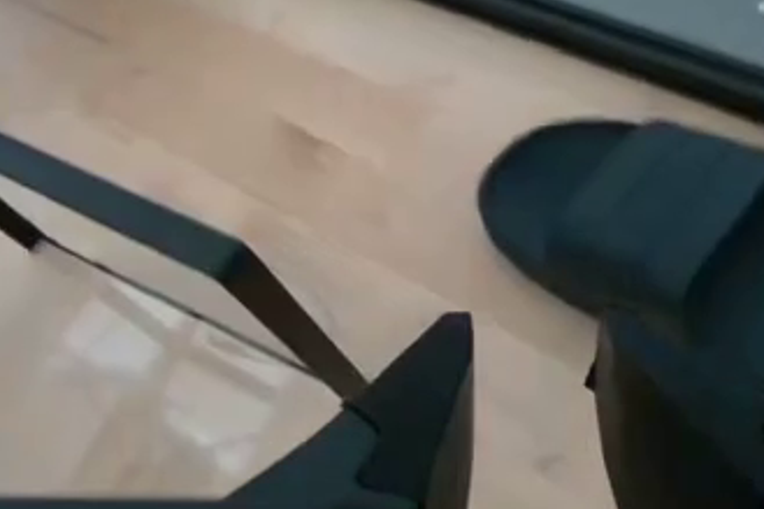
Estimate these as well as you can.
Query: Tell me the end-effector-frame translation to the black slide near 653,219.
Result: 0.068 m right; 0.053 m down; 0.187 m forward
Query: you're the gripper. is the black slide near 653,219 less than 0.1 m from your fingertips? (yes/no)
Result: No
